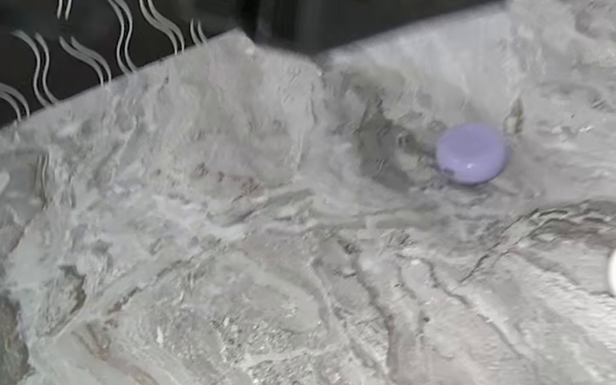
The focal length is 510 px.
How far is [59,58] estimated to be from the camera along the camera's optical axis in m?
0.565

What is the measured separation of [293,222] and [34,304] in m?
0.164

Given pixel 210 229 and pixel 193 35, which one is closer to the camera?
pixel 210 229

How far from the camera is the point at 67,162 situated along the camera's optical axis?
447mm

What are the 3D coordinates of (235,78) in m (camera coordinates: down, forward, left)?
(-0.091, 0.500, 0.060)

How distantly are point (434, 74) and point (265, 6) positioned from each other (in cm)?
33.3

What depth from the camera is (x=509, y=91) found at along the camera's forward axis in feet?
1.374

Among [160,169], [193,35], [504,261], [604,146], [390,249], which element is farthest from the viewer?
[193,35]

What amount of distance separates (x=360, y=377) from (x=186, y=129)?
0.266 meters

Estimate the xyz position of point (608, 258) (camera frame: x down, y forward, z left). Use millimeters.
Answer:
(37, 282, -182)

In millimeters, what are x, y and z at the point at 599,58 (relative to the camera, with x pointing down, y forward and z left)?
(-111, 433, -258)

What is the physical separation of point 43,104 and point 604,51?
537 mm

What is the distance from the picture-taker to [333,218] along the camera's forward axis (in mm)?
350

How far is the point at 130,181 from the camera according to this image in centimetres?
41.5

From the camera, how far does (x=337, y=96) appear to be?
454mm

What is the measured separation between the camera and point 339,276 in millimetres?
313

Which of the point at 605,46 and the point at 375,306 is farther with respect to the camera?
the point at 605,46

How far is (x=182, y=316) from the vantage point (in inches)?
12.35

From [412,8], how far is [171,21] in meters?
0.492

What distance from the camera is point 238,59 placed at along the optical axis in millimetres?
524

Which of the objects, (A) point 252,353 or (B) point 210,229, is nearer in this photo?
(A) point 252,353

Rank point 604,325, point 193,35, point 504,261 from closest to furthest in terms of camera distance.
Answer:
1. point 604,325
2. point 504,261
3. point 193,35

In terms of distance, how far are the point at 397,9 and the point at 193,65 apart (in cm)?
39.9
